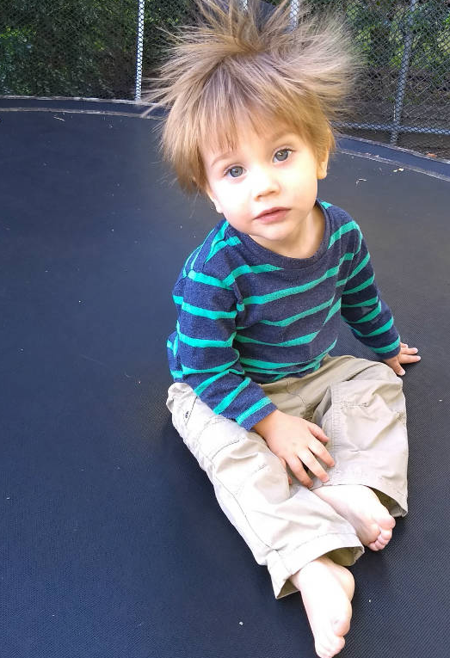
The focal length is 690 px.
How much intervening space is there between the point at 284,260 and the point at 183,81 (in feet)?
0.88

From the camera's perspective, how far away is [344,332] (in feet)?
4.44

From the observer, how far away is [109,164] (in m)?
2.07

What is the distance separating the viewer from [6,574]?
0.88 m

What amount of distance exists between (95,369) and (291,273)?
0.47 meters

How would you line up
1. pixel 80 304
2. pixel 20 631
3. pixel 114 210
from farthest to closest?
1. pixel 114 210
2. pixel 80 304
3. pixel 20 631

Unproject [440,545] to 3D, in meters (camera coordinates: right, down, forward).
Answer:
(0.28, 0.29, 0.93)

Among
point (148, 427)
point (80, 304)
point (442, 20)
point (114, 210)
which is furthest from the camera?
point (442, 20)

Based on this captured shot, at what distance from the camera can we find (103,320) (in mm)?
1366

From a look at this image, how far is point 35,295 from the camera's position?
144 centimetres

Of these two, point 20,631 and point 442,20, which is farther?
point 442,20

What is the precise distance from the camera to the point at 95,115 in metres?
2.48

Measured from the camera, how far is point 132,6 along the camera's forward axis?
2.79 m

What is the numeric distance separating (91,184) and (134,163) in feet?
0.66

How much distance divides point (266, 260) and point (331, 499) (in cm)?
33

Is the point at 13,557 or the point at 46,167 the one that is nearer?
the point at 13,557

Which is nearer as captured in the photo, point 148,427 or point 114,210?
point 148,427

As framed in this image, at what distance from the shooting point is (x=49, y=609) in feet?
2.75

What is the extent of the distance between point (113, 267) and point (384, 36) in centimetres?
169

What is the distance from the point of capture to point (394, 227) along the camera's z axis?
1740 millimetres

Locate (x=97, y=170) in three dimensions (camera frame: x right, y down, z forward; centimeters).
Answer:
(-37, -47, 203)

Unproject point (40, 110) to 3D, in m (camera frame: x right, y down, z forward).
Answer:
(-0.67, -0.79, 2.50)

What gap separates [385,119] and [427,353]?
171 centimetres
